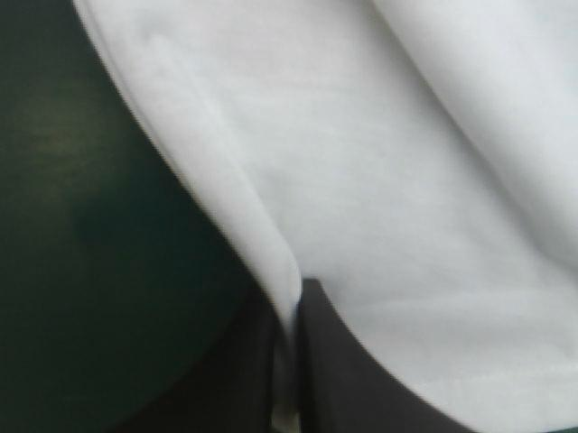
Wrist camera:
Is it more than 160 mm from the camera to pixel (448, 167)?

No.

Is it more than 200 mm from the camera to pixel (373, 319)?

No.

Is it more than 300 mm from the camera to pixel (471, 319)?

No.

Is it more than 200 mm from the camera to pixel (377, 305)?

No.

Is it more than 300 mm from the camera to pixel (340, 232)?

No.

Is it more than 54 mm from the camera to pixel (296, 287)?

Yes.

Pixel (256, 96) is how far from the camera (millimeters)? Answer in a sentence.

From the viewpoint of this photo, pixel (256, 96) is 110 mm away.

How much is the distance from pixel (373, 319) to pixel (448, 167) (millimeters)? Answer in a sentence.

The distance of pixel (373, 319) from pixel (448, 167) is about 46 mm.

